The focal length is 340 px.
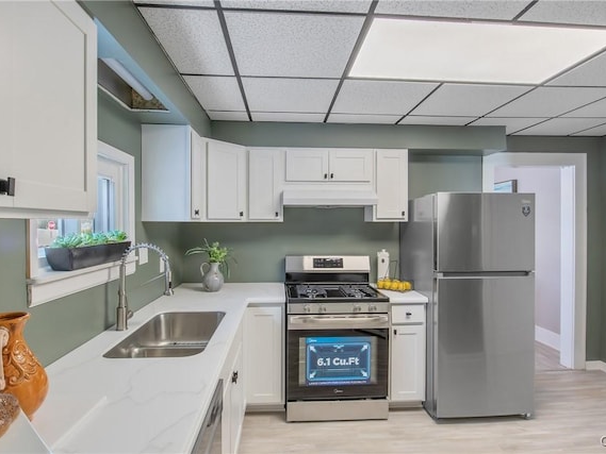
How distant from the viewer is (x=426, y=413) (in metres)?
2.65

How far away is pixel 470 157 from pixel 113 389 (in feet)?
10.9

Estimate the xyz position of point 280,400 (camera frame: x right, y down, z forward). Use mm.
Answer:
(-168, 1304, 2568)

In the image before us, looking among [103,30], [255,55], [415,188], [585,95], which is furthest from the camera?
[415,188]

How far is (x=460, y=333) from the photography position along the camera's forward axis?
2514mm

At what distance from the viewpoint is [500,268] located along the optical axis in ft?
8.25

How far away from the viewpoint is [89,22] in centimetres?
104

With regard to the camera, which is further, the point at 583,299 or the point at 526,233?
the point at 583,299

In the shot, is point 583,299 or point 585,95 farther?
point 583,299

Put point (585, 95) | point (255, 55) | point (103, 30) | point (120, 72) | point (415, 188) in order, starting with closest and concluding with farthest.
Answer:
1. point (103, 30)
2. point (120, 72)
3. point (255, 55)
4. point (585, 95)
5. point (415, 188)

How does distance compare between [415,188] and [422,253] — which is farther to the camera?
[415,188]

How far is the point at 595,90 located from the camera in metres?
2.23

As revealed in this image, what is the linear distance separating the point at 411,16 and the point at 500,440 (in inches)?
105

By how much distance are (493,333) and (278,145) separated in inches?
88.4

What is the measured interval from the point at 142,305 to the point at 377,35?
6.72ft

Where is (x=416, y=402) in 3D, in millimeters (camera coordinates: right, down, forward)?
(891, 1373, 2674)

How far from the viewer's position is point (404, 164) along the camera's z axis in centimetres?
295

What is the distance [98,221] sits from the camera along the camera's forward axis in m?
1.91

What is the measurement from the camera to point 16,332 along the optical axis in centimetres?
87

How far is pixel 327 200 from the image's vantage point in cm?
275

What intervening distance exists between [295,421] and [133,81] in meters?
2.41

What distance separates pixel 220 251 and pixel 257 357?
89 cm

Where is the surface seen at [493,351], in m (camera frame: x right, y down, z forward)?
(1.41, 0.92, 2.52)
